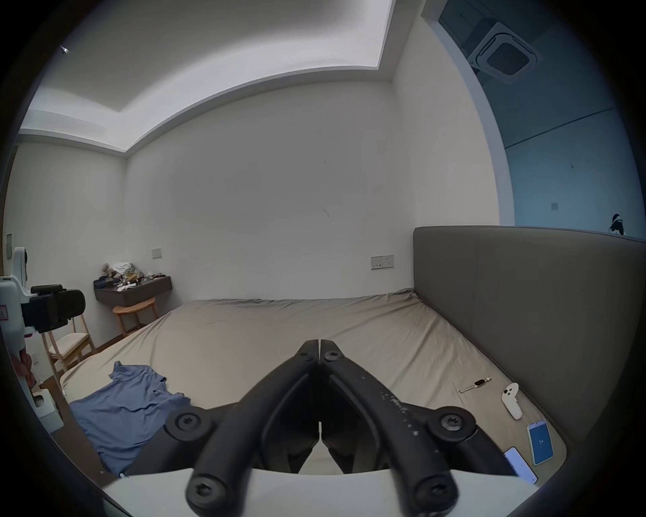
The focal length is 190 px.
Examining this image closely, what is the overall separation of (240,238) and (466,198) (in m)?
1.530

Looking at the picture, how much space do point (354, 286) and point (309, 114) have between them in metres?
1.442

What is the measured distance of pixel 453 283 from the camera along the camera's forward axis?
79.3 cm

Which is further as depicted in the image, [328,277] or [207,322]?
[328,277]

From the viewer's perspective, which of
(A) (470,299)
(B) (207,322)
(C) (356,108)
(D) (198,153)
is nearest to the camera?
(A) (470,299)

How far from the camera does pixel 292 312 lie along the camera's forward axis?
4.085ft

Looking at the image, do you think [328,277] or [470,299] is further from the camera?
[328,277]

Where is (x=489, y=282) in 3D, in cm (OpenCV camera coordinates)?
(61.2, 8.5, 52.7)

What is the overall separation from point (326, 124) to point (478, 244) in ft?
4.449

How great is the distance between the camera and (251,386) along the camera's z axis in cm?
56.3

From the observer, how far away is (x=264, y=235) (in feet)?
4.665

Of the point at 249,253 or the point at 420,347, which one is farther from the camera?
the point at 249,253

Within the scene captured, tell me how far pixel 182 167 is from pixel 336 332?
6.467 feet

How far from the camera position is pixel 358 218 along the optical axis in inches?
53.64

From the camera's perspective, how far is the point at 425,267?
44.42 inches

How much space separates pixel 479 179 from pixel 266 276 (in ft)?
4.890

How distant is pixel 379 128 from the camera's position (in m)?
1.249

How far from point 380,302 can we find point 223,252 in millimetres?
1294

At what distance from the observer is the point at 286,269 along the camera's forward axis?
4.747ft

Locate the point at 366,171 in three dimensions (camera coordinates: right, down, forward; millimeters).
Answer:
(322, -657, 1310)

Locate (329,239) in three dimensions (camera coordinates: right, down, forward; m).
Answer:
(0.045, -0.142, 1.398)

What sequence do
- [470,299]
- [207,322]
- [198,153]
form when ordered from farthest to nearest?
[198,153]
[207,322]
[470,299]

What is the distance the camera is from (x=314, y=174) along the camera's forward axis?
4.388ft
